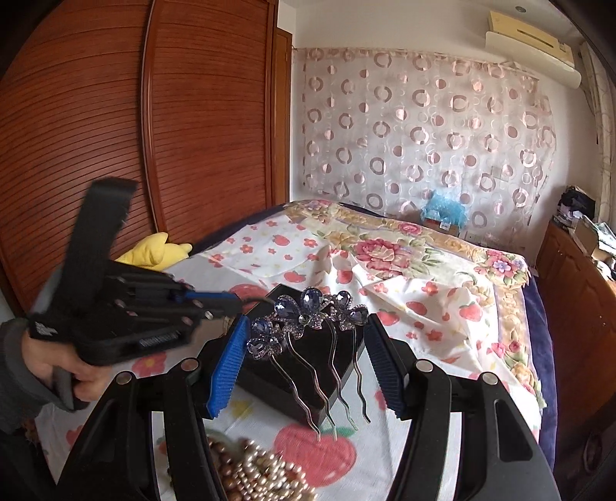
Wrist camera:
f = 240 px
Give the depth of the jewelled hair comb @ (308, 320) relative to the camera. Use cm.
approximately 11.0 cm

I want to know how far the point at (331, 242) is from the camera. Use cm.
approximately 109.6 cm

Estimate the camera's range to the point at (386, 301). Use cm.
approximately 73.2 cm

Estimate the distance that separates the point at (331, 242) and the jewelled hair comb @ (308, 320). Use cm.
approximately 99.7 cm

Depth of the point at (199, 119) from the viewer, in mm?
approximately 796 mm

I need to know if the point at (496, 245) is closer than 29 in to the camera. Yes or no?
no

